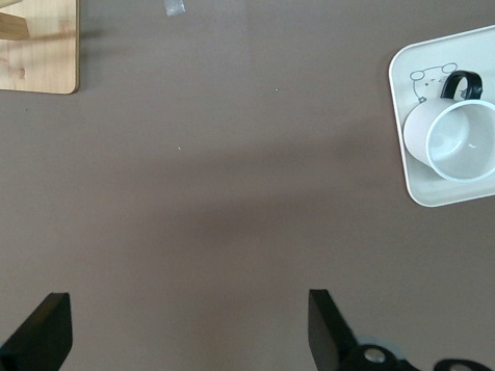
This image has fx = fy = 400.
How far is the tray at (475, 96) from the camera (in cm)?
52.8
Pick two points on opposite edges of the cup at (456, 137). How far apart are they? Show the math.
Physical size ≈ 9.2 cm
Edges: (428, 166), (491, 104)
Size in the image = √((491 - 428)² + (166 - 104)²) = 88 px
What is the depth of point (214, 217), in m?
0.57
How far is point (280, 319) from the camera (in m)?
0.59
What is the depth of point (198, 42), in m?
0.53
